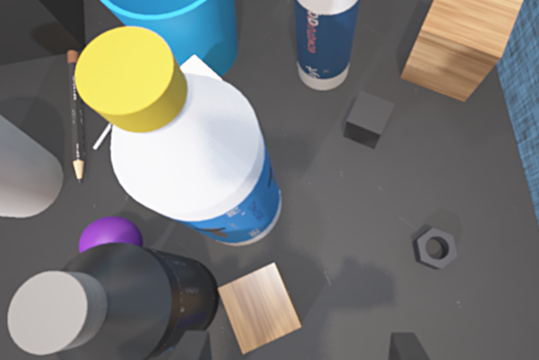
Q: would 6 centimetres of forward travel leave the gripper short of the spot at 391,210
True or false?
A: true
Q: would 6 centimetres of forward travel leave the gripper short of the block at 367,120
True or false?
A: true
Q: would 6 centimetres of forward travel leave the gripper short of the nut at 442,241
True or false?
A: true
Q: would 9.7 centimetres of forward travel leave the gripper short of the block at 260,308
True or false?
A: false
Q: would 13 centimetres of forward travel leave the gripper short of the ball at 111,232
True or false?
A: false
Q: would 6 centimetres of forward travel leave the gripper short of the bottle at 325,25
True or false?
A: true
